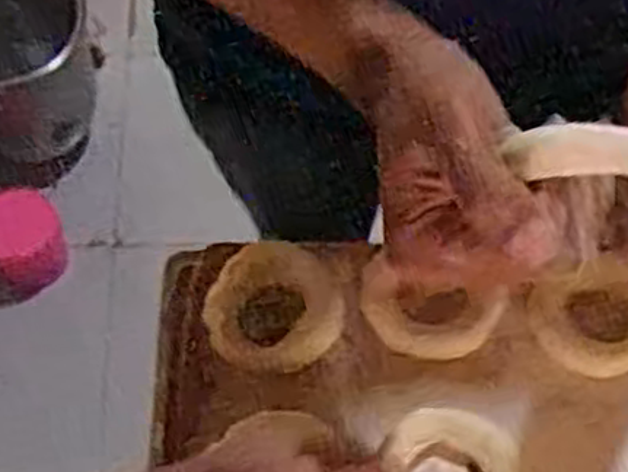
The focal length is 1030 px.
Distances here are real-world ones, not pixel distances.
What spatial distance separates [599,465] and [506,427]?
0.172 ft

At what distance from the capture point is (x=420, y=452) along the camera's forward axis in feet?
1.83

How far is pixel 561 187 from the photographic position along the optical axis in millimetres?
400

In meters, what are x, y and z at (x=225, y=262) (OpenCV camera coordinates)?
(-0.051, 0.016, 0.595)

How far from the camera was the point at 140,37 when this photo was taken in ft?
6.68

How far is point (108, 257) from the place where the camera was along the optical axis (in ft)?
5.37

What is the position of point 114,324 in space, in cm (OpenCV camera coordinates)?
(-31.6, 14.0, 162.3)

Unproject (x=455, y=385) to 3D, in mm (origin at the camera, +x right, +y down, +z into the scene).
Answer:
(78, 83, 577)

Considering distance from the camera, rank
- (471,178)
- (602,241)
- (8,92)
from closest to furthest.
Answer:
(471,178) < (602,241) < (8,92)

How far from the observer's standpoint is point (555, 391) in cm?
57.4

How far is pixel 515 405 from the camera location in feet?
1.86

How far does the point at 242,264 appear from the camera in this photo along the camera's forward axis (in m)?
0.59

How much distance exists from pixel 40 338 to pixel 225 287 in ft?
3.60

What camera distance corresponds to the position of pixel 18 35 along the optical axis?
163.0 cm

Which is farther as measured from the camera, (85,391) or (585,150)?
(85,391)

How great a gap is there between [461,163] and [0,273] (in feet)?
4.45

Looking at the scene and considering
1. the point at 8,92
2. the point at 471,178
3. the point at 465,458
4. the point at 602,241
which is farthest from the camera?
the point at 8,92

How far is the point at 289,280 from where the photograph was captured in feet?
1.91

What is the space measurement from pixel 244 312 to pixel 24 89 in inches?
43.49

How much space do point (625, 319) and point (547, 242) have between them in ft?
0.78

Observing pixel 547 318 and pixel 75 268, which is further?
pixel 75 268

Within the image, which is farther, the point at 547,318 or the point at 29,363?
the point at 29,363

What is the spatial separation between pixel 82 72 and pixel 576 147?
128.2cm
